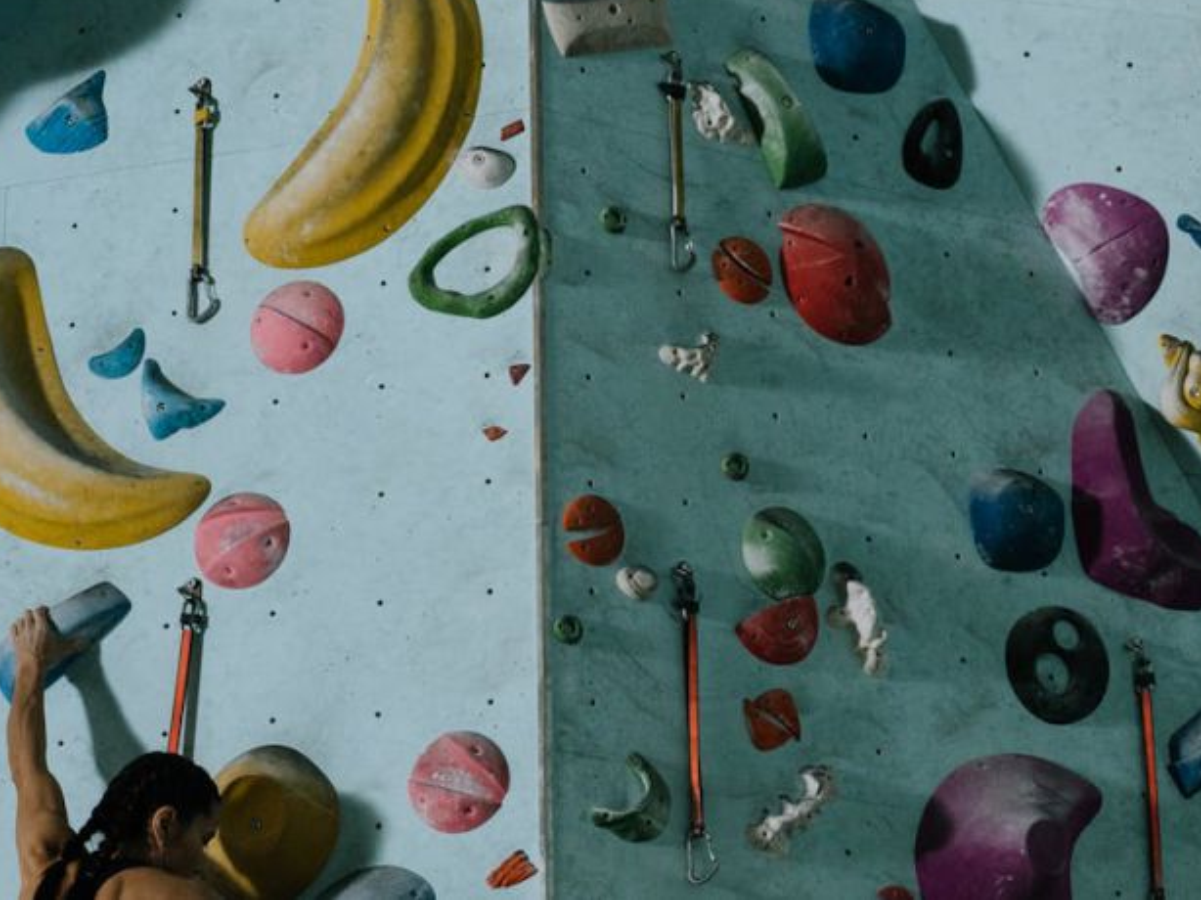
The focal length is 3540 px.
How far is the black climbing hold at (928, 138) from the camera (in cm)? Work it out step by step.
Endpoints: (936, 98), (936, 190)
True size ≈ 19.4 cm
Apparent size = 190 - 98 = 92 px
Distance = focal length · true size / apparent size = 3540 · 19.4 / 92 = 746.5 cm
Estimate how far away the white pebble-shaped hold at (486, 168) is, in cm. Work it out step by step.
Endpoints: (457, 167), (516, 167)
True size ≈ 11.7 cm
Apparent size = 516 - 457 = 59 px
Distance = focal length · true size / apparent size = 3540 · 11.7 / 59 = 702.0 cm
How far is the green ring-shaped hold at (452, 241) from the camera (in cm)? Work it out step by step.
Endpoints: (416, 303), (543, 228)
True size ≈ 28.9 cm
Apparent size = √((543 - 416)² + (303 - 228)²) = 147 px
Distance = focal length · true size / apparent size = 3540 · 28.9 / 147 = 696.0 cm
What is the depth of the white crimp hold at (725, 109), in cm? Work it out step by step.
Endpoints: (692, 120), (750, 121)
True size ≈ 11.9 cm
Apparent size = √((750 - 692)² + (121 - 120)²) = 58 px
Distance = focal length · true size / apparent size = 3540 · 11.9 / 58 = 726.3 cm
